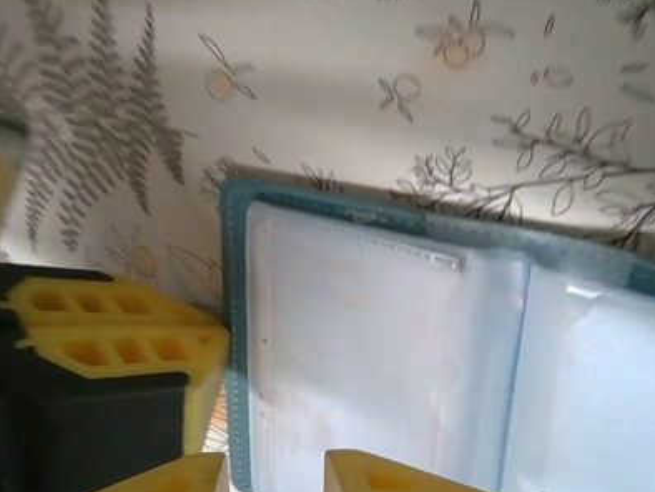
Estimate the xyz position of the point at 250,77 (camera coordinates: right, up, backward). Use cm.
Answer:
(-2.0, 4.2, -16.1)

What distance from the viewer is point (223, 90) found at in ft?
0.548

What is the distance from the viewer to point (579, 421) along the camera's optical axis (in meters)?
0.137

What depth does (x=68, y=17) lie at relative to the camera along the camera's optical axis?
187mm

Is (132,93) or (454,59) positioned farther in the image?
(132,93)

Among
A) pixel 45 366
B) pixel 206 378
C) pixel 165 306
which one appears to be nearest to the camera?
pixel 45 366

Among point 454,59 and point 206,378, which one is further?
point 206,378

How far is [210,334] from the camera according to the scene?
0.177 m

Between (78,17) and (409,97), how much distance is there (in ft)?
0.352

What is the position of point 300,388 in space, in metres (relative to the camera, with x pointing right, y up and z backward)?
(-0.008, -0.038, -0.173)

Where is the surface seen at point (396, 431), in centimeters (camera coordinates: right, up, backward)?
(1.6, -4.5, -16.0)

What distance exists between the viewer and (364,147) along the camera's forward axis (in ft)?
0.496

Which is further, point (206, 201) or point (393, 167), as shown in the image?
point (206, 201)

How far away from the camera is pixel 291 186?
0.164 metres

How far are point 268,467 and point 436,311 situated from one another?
8.0cm

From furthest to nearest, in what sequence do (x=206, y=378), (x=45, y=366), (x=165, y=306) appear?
(x=165, y=306) > (x=206, y=378) > (x=45, y=366)

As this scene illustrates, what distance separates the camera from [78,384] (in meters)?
0.133

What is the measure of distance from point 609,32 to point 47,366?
128 mm

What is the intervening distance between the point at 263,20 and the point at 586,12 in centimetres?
7.2

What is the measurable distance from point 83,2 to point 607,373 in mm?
166

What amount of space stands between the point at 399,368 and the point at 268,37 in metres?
0.085

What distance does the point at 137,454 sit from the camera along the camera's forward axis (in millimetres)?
148

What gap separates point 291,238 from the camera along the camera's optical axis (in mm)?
160
